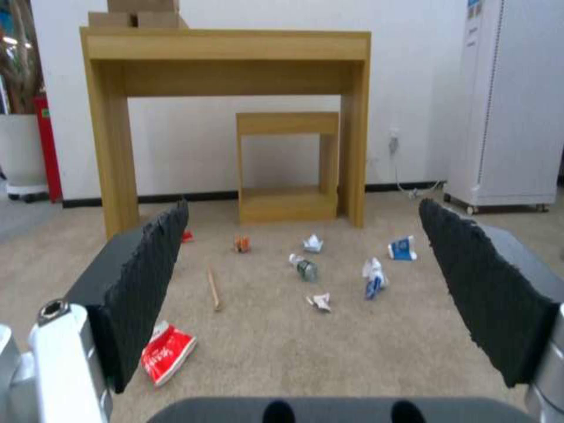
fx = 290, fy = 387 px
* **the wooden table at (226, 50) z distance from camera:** 135.1 cm
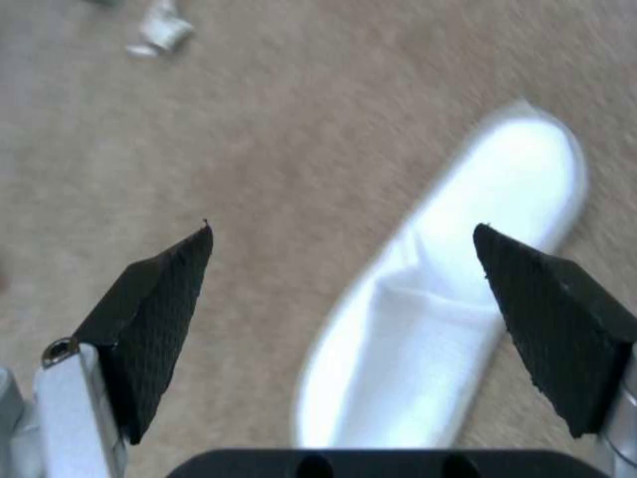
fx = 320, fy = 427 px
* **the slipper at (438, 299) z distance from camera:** 23.8 cm
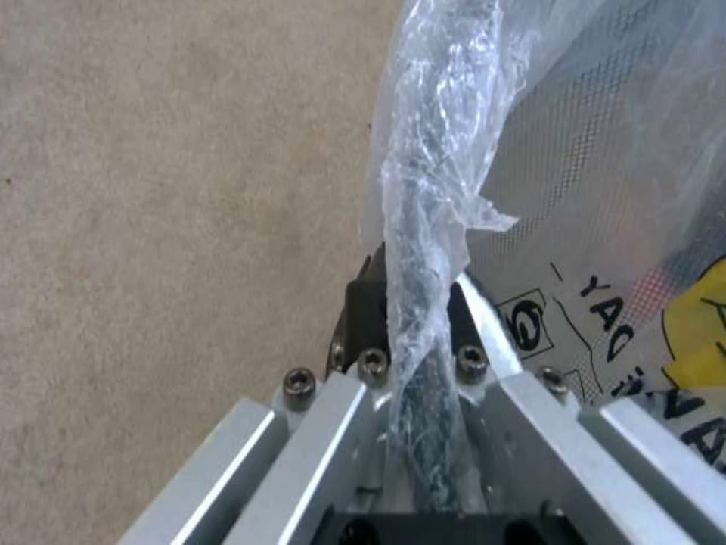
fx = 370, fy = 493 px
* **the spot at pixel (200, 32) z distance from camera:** 51.0 cm
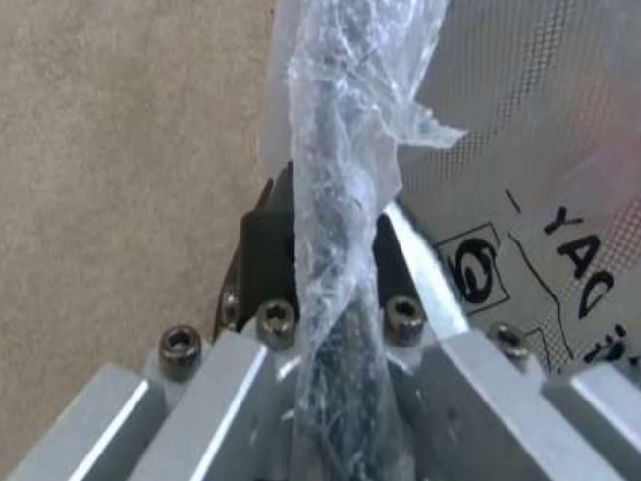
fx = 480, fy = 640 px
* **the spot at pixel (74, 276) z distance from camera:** 32.8 cm
